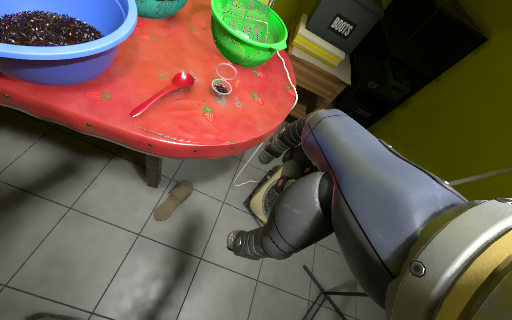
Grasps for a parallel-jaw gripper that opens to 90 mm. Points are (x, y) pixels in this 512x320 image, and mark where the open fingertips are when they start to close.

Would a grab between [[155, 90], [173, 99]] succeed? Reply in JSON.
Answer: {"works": true}

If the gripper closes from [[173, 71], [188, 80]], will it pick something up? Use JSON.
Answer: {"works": false, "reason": "finger_hits_object"}

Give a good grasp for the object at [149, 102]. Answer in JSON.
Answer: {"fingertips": [[156, 91], [187, 93]]}

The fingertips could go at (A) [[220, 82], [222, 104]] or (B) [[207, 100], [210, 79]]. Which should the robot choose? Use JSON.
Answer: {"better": "A", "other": "slips"}

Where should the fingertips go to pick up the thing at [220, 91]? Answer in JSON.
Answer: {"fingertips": [[208, 88], [230, 97]]}

